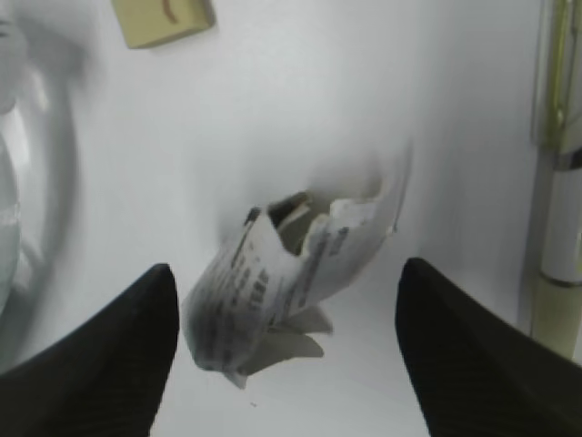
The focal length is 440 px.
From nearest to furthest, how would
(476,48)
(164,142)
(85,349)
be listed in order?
(85,349)
(476,48)
(164,142)

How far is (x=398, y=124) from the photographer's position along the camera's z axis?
12.4 centimetres

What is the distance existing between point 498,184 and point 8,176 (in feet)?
0.497

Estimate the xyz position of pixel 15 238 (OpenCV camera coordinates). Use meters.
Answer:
(-0.095, 0.013, 0.154)

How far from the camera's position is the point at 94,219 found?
0.484ft

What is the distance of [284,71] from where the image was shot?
124mm

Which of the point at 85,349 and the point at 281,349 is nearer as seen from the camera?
the point at 85,349

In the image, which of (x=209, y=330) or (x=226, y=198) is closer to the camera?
(x=209, y=330)

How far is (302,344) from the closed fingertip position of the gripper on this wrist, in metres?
0.037

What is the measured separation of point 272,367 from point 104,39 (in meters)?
0.117

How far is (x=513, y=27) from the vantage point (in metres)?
0.112

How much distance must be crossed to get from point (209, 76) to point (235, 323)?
0.225 feet

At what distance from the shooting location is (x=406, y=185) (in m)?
0.129

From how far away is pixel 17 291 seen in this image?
16.2 centimetres

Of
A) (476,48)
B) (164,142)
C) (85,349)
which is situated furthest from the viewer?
(164,142)

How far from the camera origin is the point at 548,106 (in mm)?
114

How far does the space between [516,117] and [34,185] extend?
5.79 inches

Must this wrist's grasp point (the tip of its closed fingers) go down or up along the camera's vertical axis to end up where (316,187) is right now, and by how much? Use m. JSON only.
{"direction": "up", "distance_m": 0.030}

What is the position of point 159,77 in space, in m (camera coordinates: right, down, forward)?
(-0.038, -0.036, 0.129)

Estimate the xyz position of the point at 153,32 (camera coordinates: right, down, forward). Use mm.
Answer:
(-36, -43, 115)

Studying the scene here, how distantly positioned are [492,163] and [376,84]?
0.039m

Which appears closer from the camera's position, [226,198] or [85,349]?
[85,349]

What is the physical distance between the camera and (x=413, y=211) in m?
0.131

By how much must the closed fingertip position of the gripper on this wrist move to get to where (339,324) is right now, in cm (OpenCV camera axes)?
(1.7, 1.5, 2.5)

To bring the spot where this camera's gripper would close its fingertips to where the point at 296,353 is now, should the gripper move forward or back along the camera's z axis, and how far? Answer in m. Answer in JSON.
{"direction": "forward", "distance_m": 0.028}

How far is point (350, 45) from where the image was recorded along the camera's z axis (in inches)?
4.69

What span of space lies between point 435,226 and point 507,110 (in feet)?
0.121
